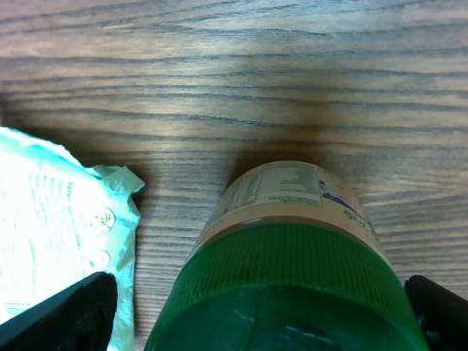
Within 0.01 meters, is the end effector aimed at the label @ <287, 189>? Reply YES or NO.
NO.
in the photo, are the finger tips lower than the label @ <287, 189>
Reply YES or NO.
YES.
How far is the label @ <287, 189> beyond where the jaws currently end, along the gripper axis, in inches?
0.9 inches.
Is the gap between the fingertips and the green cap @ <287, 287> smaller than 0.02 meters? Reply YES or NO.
NO.
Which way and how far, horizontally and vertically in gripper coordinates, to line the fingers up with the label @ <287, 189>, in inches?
0.3 inches right and 0.9 inches up.
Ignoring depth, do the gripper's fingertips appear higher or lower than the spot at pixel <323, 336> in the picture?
Higher.
